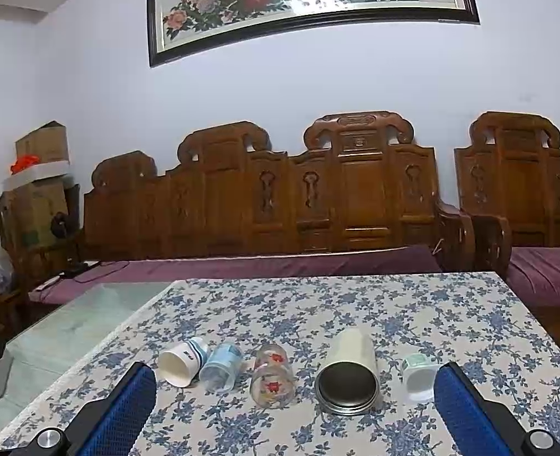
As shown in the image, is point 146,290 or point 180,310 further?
point 146,290

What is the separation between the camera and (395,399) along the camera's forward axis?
0.435m

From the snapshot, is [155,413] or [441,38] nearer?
[155,413]

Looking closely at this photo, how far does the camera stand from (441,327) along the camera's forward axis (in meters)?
0.609

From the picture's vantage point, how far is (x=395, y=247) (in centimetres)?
149.9

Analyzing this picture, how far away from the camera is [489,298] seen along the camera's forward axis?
2.257ft

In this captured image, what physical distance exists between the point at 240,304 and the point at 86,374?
0.420 meters

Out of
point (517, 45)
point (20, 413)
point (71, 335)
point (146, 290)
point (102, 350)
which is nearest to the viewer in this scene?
point (20, 413)

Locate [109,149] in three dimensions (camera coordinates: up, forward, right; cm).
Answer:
(53.7, 199.2, -110.5)

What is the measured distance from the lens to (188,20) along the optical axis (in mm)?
1670

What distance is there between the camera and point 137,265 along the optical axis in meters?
1.751

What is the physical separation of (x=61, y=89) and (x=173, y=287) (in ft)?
6.802

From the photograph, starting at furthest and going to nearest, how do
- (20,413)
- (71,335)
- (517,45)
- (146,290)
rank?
(517,45) > (146,290) > (71,335) > (20,413)

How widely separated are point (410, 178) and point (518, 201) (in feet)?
1.826

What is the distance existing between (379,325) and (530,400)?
34.7 centimetres

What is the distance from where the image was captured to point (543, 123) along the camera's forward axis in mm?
1263

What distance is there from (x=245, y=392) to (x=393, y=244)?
3.841 feet

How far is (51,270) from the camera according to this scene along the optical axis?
67.68 inches

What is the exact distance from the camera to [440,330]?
23.46 inches

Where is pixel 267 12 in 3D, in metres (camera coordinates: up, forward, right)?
(1.158, 1.564, -0.079)

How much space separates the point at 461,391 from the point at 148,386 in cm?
10.2

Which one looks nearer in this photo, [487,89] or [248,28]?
[487,89]

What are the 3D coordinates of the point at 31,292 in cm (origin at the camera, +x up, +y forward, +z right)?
(-30.7, 151.4, -139.7)
